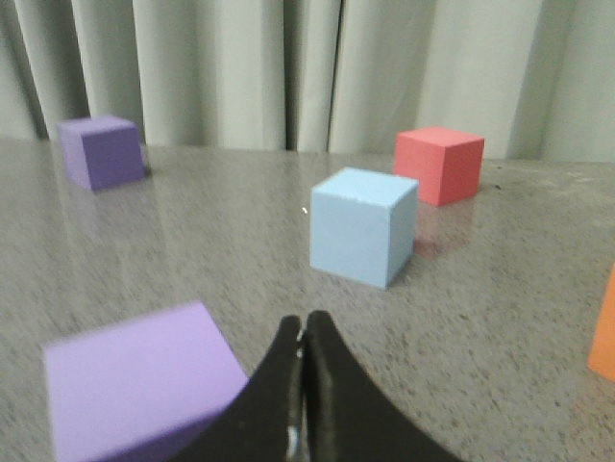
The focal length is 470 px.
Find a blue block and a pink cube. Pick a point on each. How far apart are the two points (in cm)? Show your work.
Blue block: at (363, 211), depth: about 31.6 cm
Pink cube: at (438, 156), depth: about 44.6 cm
Gap across the image: about 10.2 cm
Depth gap = 44.6 - 31.6 = 13.0 cm
Distance = sqrt(gap across the image^2 + depth gap^2) = sqrt(10.2^2 + 13.0^2) = 16.5 cm
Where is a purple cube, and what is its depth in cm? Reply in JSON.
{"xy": [137, 385], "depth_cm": 16.1}
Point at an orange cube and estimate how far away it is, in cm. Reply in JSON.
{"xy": [601, 361], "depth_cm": 24.9}
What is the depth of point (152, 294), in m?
0.32
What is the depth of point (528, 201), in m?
0.47
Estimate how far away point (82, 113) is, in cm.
69.1
